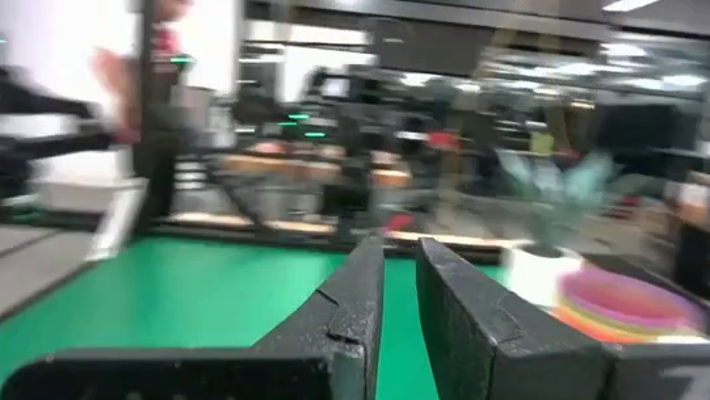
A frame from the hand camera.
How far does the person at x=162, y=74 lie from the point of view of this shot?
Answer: Estimated at 28.5 in.
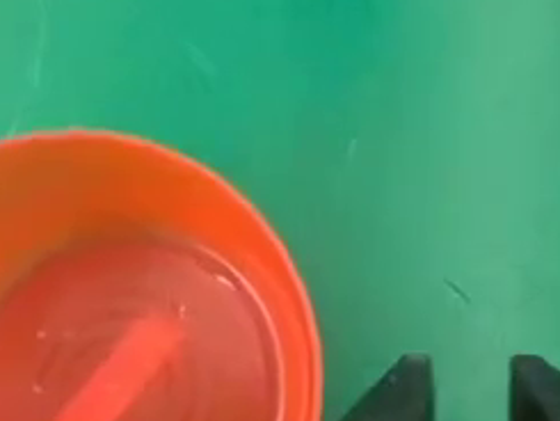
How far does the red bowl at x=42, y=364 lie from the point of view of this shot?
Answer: Estimated at 8.3 in.
